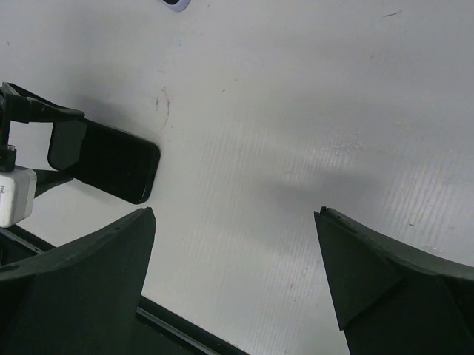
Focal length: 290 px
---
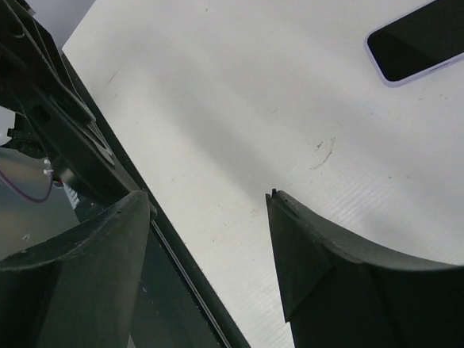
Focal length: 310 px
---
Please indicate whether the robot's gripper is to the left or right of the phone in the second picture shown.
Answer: left
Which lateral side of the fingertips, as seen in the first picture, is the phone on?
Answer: left
